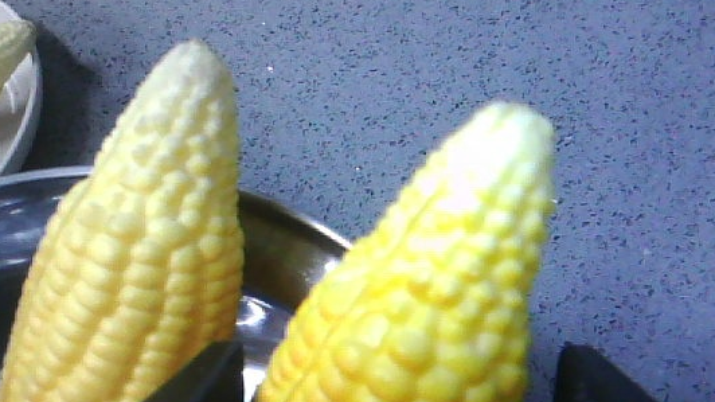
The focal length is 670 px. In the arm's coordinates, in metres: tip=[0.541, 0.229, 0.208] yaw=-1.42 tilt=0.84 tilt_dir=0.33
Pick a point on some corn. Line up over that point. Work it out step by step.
Corn: pixel (133, 278)
Going straight down, the gripper lands at: (405, 395)
Error right in the picture ≈ -0.051 m
Error up in the picture ≈ 0.021 m
Picture right, in the arm's axes = (cos(yaw), sin(yaw)) = (cos(-1.42), sin(-1.42)) = (0.150, -0.989)
Picture up, in the arm's axes = (-sin(yaw), cos(yaw)) = (0.989, 0.150)
Move = error right · picture right + error up · picture up = -0.051 · (0.150, -0.989) + 0.021 · (0.989, 0.150) = (0.013, 0.054) m
New position = tip + move = (0.541, 0.229) + (0.013, 0.054) = (0.554, 0.283) m
Length of the move = √(0.013² + 0.054²) = 0.056 m
Lined up before the move (within 0.02 m)? 0.056 ≥ 0.02, so no
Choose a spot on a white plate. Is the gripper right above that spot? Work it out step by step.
White plate: pixel (6, 127)
Going straight down, the gripper lands at: (405, 395)
Error right in the picture ≈ -0.230 m
Error up in the picture ≈ 0.169 m
Picture right, in the arm's axes = (cos(yaw), sin(yaw)) = (cos(-1.42), sin(-1.42)) = (0.150, -0.989)
Picture up, in the arm's axes = (-sin(yaw), cos(yaw)) = (0.989, 0.150)
Move = error right · picture right + error up · picture up = -0.230 · (0.150, -0.989) + 0.169 · (0.989, 0.150) = (0.133, 0.253) m
New position = tip + move = (0.541, 0.229) + (0.133, 0.253) = (0.674, 0.482) m
Length of the move = √(0.133² + 0.253²) = 0.286 m
Lined up (within 0.02 m)? 0.286 ≥ 0.02, so no
